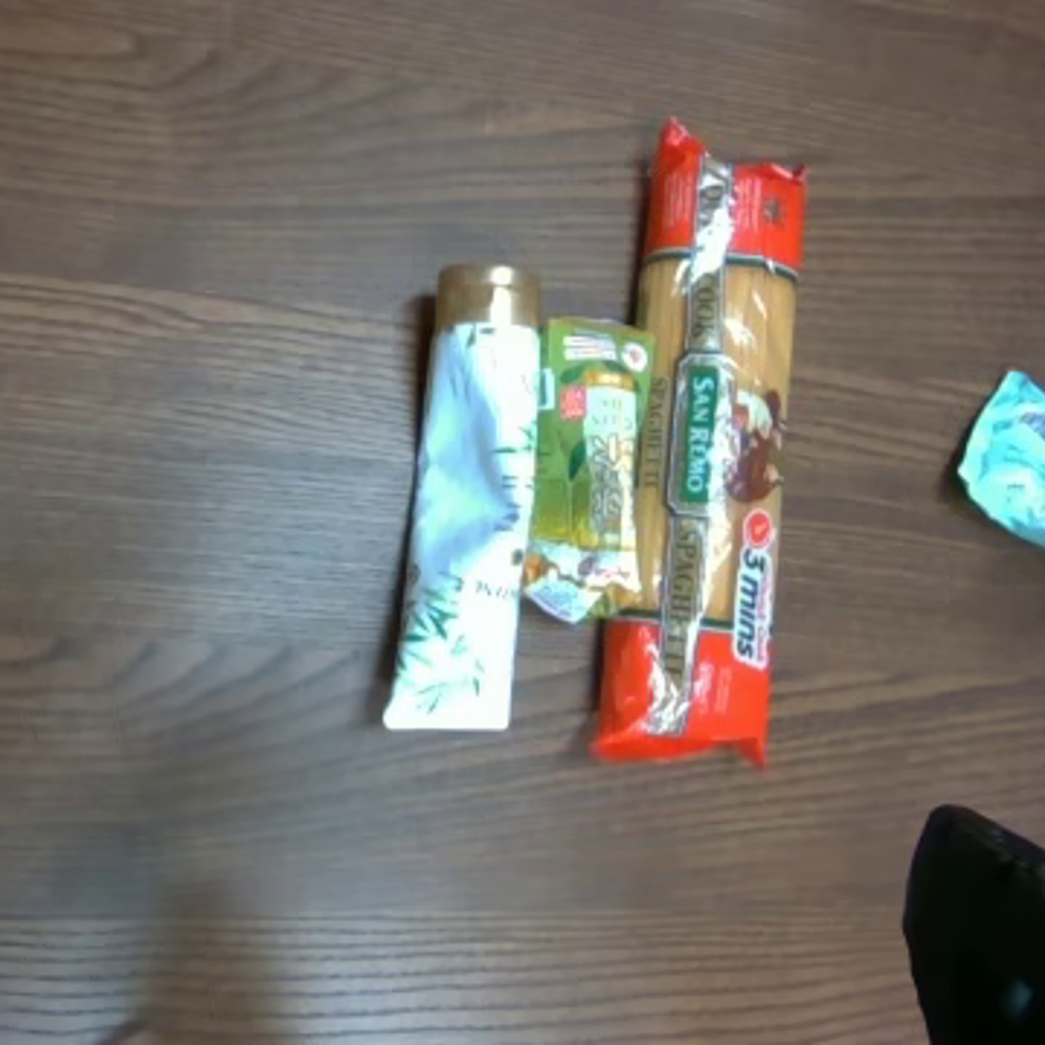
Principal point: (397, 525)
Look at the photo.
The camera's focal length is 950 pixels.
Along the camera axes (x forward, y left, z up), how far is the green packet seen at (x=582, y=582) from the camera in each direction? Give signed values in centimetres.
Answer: [42.8, -8.4, -2.6]
